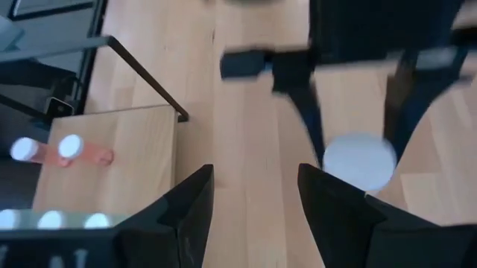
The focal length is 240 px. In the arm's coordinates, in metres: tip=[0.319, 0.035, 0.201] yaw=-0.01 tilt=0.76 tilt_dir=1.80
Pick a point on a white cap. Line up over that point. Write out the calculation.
White cap: pixel (24, 150)
Where the gripper would land: (284, 208)
Gap right in the picture ≈ -0.288 m
Gap up in the picture ≈ 0.060 m
Picture right, in the arm's axes = (cos(yaw), sin(yaw)) = (cos(-0.01), sin(-0.01)) = (1.000, -0.010)
Picture up, in the arm's axes = (-sin(yaw), cos(yaw)) = (0.010, 1.000)
Move = gap right × picture right + gap up × picture up = -0.288 × (1.000, -0.010) + 0.060 × (0.010, 1.000) = (-0.287, 0.063) m
New position = tip + move = (0.319, 0.035) + (-0.287, 0.063) = (0.032, 0.098) m
Distance to move = √((-0.287)² + 0.063²) = 0.294 m
Lined up before the move (within 0.02 m)? 0.294 ≥ 0.02, so no
